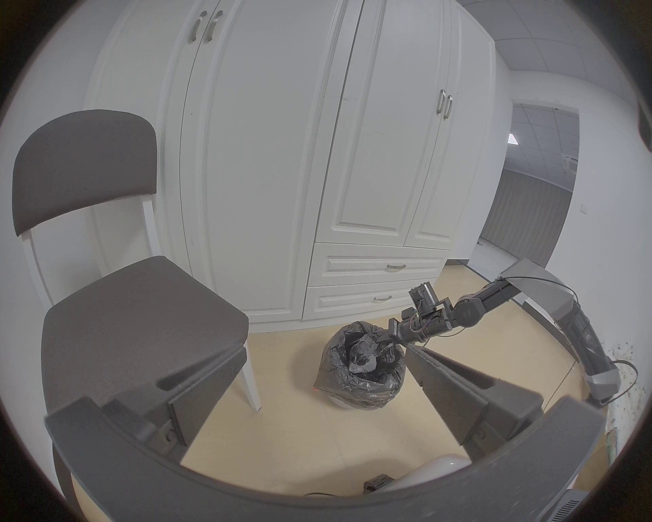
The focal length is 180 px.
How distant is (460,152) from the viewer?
1.857 ft

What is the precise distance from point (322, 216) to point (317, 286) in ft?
0.898

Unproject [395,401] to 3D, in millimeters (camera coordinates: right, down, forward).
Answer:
(267, 538, 535)

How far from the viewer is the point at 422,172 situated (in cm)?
56.6

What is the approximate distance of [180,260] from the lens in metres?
0.452

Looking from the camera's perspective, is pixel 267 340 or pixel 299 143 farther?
pixel 267 340

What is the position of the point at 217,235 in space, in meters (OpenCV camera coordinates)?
(-0.314, -0.077, 0.460)

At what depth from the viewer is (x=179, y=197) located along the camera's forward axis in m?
0.370

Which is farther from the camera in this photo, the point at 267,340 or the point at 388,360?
the point at 267,340

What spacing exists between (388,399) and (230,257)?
2.001 feet

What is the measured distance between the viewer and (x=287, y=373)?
1.930ft

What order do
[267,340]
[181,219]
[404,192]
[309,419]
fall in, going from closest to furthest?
1. [181,219]
2. [309,419]
3. [404,192]
4. [267,340]

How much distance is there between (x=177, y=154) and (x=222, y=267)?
0.354m

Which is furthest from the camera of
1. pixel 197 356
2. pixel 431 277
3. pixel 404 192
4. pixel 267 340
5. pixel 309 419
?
pixel 431 277

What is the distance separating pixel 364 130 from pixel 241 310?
74.3 cm

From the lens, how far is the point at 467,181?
2.152 ft

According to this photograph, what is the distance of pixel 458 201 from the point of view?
698mm

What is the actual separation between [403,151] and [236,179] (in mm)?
529

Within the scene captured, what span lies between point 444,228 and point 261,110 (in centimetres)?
87.9

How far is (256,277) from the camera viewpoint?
57.3cm

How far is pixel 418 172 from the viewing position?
1.843 feet

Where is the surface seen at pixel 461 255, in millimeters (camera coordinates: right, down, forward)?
(1782, -82, 1953)

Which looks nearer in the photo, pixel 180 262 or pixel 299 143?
pixel 299 143
